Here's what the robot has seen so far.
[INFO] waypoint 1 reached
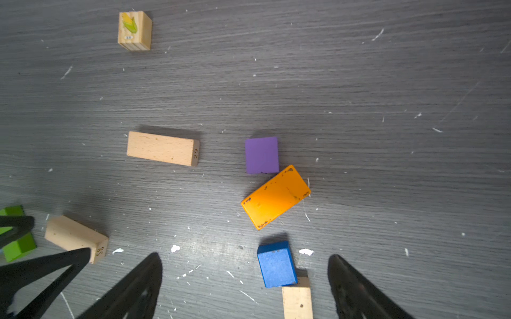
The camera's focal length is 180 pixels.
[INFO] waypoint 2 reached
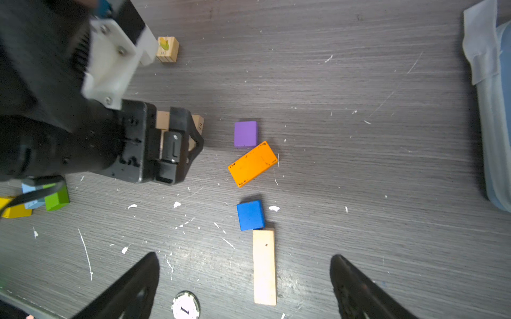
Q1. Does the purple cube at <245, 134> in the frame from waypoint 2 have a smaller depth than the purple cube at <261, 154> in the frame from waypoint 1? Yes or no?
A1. No.

